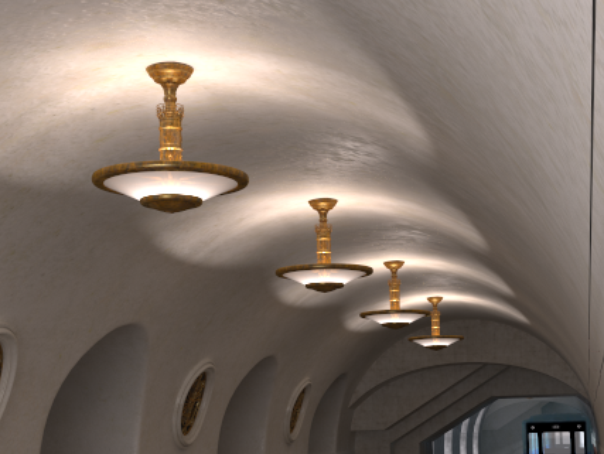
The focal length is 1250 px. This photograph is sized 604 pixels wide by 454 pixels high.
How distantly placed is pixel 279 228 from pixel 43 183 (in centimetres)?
459

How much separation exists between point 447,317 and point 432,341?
4.29 meters

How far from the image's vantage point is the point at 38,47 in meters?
7.77

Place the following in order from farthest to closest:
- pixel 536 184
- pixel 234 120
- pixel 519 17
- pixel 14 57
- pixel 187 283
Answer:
pixel 187 283
pixel 234 120
pixel 14 57
pixel 536 184
pixel 519 17

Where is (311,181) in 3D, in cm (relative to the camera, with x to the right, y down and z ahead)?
(10, -43, 1213)

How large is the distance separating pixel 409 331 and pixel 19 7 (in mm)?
20188

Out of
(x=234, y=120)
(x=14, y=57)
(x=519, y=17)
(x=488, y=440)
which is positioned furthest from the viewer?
(x=488, y=440)

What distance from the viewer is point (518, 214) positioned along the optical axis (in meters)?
8.18

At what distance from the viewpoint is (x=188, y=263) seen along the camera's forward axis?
13.7m

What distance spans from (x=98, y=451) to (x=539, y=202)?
9953mm

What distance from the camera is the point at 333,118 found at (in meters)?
9.28

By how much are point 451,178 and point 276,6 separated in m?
3.25

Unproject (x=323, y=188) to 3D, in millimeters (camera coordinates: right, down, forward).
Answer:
(215, -372, 12462)

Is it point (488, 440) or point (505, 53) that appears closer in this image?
point (505, 53)

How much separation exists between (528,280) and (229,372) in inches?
232

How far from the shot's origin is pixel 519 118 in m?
4.66

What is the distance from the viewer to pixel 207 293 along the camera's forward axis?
15.0 metres

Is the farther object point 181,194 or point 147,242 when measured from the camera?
point 147,242

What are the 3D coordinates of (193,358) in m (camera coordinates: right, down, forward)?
(-1.39, 1.69, 16.12)

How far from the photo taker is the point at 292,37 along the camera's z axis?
23.8 feet

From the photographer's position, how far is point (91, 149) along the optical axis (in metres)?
9.72

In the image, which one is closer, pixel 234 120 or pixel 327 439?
pixel 234 120

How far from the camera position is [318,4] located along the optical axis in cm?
622
